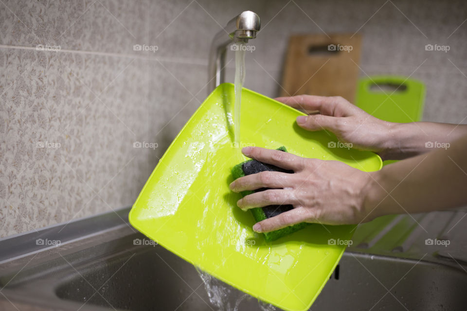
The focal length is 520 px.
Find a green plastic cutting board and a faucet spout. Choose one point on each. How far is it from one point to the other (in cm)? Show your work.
Green plastic cutting board: pixel (391, 99), depth ≈ 111.8 cm
Faucet spout: pixel (226, 38), depth ≈ 69.9 cm
Offset in the image plane ≈ 34.9 cm
Depth offset = 111.8 − 69.9 = 41.9 cm
Total distance = √(offset in the image plane² + depth offset²) = √(34.9² + 41.9²) = 54.5 cm
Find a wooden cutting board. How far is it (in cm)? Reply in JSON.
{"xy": [322, 65], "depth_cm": 117.8}
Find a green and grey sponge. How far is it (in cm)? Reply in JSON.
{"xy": [269, 209], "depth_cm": 62.2}
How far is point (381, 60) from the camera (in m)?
1.178
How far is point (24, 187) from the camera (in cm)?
61.5
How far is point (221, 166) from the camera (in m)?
0.670
